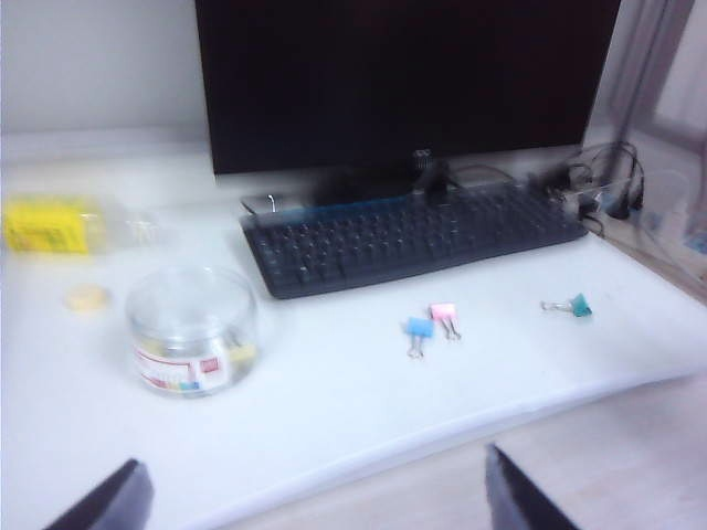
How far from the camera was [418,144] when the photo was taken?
664 millimetres

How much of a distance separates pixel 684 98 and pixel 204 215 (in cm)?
79.4

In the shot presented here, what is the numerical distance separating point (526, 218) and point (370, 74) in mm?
280

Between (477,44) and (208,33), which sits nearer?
(208,33)

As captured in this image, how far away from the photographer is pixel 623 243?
2.541 ft

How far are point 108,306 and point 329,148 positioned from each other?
307mm

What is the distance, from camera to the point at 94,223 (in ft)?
1.794

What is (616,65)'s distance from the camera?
2.881ft

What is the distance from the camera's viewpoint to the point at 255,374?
43.0cm

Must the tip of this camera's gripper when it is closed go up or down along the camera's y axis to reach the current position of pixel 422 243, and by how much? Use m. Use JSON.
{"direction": "up", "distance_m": 0.065}

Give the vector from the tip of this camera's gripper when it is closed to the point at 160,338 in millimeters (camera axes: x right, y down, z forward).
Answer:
(-140, 15, 277)

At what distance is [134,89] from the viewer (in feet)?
1.998

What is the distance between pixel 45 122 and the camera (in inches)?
23.20

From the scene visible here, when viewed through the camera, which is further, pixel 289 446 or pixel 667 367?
pixel 667 367

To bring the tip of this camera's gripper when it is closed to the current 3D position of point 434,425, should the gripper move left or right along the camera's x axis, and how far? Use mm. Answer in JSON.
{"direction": "right", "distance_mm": 66}

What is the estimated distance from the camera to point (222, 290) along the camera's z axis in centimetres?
44.4

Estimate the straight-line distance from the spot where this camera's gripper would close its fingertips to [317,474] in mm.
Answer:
285

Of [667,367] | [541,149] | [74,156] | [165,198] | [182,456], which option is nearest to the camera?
[182,456]

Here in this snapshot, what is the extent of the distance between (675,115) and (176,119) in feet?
2.620

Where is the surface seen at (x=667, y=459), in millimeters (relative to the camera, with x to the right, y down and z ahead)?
(279, 177, 460)

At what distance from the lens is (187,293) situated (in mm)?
438

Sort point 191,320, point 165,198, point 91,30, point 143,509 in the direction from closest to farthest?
1. point 143,509
2. point 191,320
3. point 91,30
4. point 165,198

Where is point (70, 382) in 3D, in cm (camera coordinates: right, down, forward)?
(-23.6, 9.4, 40.6)

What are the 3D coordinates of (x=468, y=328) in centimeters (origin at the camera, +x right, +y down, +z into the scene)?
(10.7, 6.3, 50.8)

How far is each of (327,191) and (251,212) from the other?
0.351 ft

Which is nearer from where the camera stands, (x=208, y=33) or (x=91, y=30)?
(x=208, y=33)

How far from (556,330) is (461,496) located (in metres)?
0.200
